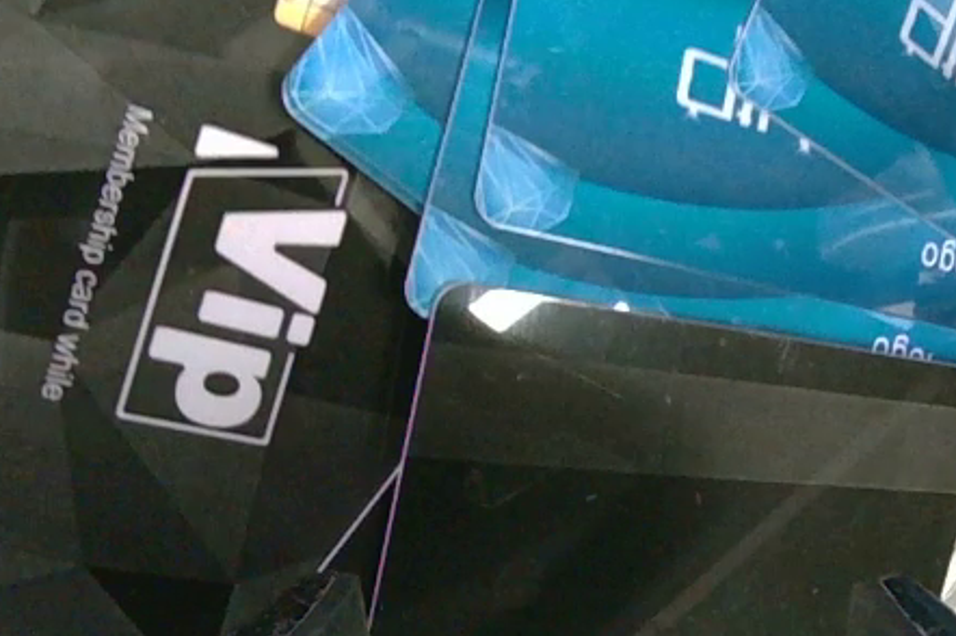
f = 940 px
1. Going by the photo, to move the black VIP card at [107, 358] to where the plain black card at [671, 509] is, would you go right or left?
Right.
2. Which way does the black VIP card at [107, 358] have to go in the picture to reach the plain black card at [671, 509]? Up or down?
Down.
